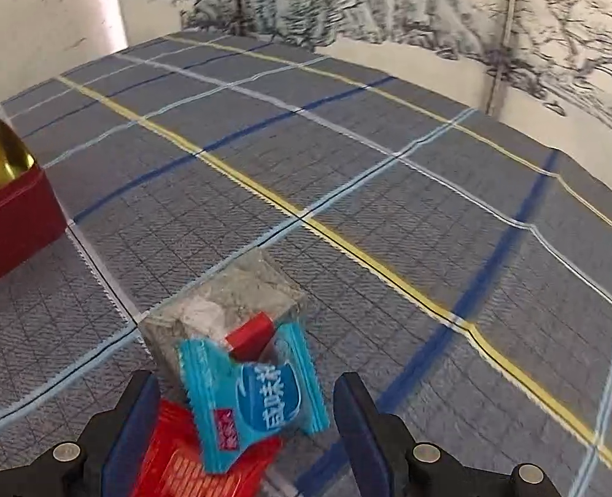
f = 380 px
Operator: Compare the depth of the spot at pixel column 409, row 116 and the spot at pixel column 339, row 399; which is closer to the camera? Return JSON.
Robot: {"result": "spot at pixel column 339, row 399"}
Operator: What distance is the spot at pixel column 328, row 260 from the camera at? I need it in centimeters. Return JSON.
Robot: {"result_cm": 19.7}
Operator: How far off is the spot at pixel column 328, row 260 from the spot at pixel column 212, row 289? I need it in centimeters. Return JSON.
Robot: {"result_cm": 7.1}
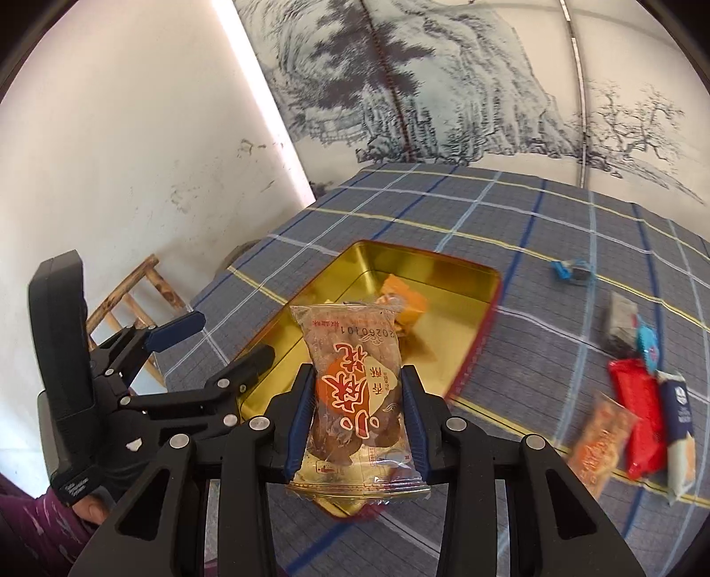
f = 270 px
Operator: Compare the depth of the spot at pixel column 328, row 430 and the spot at pixel column 543, row 312; which is closer to the camera? Return JSON.
Robot: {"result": "spot at pixel column 328, row 430"}
Operator: What distance is the spot at pixel column 215, row 88 from the camera at? I need it in centimeters. Return JSON.
Robot: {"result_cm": 67.9}
Operator: How far off is the spot at pixel column 328, row 430 from the spot at pixel column 543, row 312? I need it in centimeters. Return JSON.
Robot: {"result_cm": 24.6}
